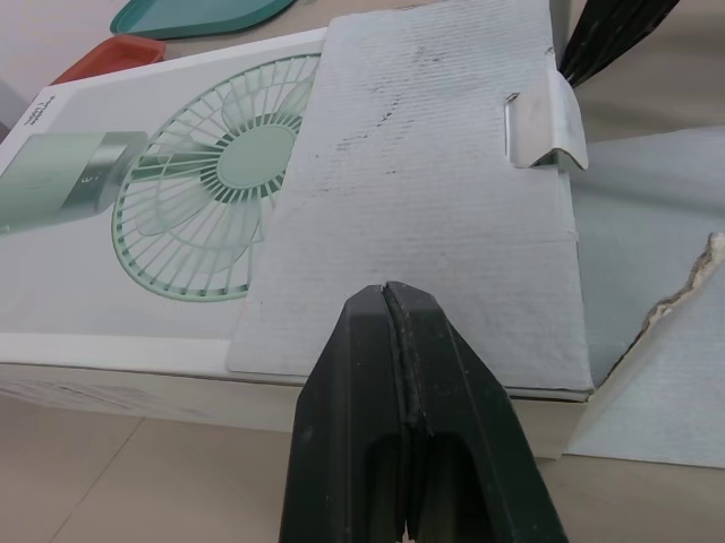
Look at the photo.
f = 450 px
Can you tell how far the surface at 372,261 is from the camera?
about 4.5 inches
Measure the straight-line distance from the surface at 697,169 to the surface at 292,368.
about 8.0 inches
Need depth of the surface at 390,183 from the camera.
about 5.1 inches
